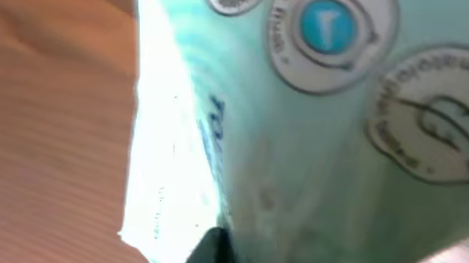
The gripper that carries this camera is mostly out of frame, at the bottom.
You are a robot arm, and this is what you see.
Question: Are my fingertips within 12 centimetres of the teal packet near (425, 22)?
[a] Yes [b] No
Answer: a

